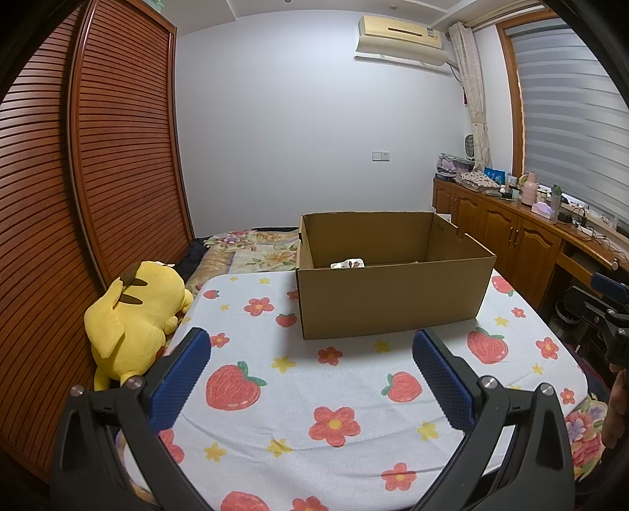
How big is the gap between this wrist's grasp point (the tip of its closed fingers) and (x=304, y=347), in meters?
0.22

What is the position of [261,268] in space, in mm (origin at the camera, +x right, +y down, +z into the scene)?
(-238, 35, 1119)

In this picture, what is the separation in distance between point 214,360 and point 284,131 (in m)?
2.03

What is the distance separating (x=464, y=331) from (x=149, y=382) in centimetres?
40.9

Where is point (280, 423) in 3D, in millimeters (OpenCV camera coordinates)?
(-35, 183, 225)

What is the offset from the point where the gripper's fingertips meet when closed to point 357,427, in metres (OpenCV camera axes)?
(0.050, 0.148, 0.086)

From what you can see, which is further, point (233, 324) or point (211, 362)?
point (233, 324)

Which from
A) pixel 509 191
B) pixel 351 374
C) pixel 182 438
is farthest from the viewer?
pixel 509 191

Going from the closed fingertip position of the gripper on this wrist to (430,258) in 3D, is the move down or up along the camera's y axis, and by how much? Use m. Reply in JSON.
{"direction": "up", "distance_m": 0.039}

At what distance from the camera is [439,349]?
0.09 meters

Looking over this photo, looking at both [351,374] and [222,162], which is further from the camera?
[222,162]

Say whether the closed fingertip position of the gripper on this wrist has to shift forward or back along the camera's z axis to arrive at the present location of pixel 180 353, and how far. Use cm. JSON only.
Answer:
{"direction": "back", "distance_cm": 4.8}

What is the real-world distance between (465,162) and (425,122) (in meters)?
0.55

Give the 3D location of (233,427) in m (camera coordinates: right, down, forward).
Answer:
(-0.090, 0.189, 0.216)

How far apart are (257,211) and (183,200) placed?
108.2 centimetres

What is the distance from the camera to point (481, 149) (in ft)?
5.21

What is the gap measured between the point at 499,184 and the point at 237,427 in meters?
2.21

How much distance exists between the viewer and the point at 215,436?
0.660 feet

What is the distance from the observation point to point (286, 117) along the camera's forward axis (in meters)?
1.83

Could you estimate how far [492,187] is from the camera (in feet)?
4.75

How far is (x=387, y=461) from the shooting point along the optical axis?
0.17m

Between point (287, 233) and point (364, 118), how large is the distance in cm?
132.8

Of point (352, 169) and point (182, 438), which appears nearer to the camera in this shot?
point (182, 438)

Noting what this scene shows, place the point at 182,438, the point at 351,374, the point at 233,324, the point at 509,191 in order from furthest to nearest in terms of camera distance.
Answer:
the point at 509,191 > the point at 233,324 > the point at 351,374 > the point at 182,438

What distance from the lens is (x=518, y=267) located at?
1154mm

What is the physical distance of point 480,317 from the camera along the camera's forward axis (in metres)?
0.35

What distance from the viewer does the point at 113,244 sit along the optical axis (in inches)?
23.64
